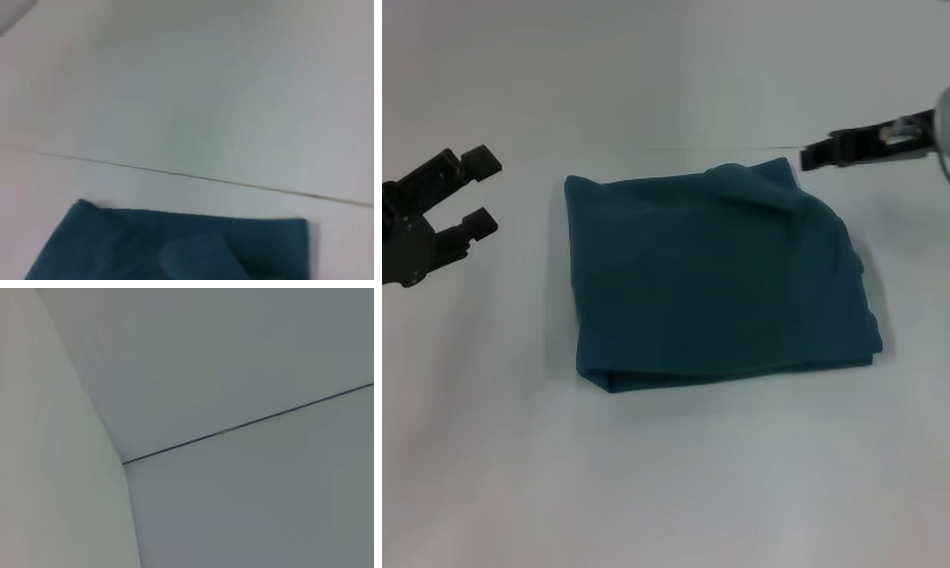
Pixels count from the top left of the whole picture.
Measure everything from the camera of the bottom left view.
- Where along the depth axis is pixel (372, 372), counting from the camera? Give it in centimetres. Answer in JSON.
- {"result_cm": 121.1}
- If I'm looking through this camera, how far away is pixel (196, 431)? Give it in centimetres. Answer in JSON.
- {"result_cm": 122.7}
- Roughly how far is pixel (150, 344) from pixel (260, 333) in the actual scene? Give it in centimetres. Answer in JSON.
- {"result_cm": 16.6}
